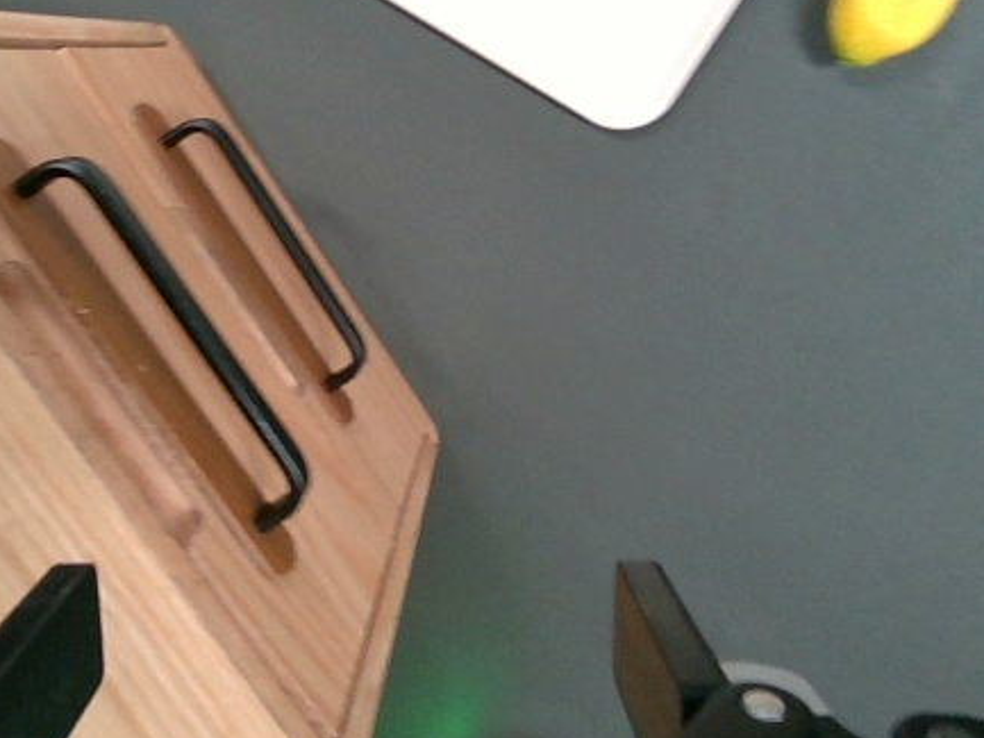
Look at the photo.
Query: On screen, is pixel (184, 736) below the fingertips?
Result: yes
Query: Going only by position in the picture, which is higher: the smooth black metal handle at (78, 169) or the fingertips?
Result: the smooth black metal handle at (78, 169)
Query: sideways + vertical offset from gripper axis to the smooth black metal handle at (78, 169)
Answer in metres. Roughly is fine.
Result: 0.11 metres to the left and 0.07 metres up
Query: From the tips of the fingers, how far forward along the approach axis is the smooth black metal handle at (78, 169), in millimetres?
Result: approximately 179 millimetres
